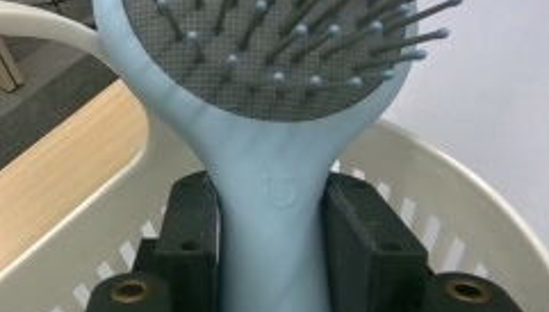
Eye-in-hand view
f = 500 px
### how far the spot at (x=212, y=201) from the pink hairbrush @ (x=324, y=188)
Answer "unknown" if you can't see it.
unknown

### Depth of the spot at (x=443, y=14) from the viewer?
Its depth is about 0.360 m.

